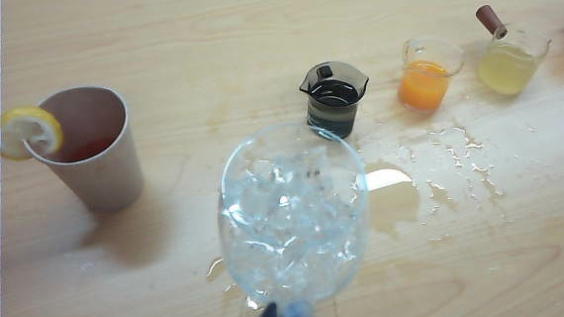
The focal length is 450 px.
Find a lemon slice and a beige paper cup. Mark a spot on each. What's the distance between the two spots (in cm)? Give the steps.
Lemon slice: pixel (32, 125), depth ≈ 32.6 cm
Beige paper cup: pixel (95, 162), depth ≈ 32.6 cm
Gap in the image plane ≈ 5.3 cm
Depth gap = 32.6 - 32.6 = 0.0 cm
Straight-line distance = sqrt(gap in the image plane^2 + depth gap^2) = sqrt(5.3^2 + 0.0^2) = 5.3 cm
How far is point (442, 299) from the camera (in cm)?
37.4
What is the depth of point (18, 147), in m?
0.325
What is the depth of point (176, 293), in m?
0.359
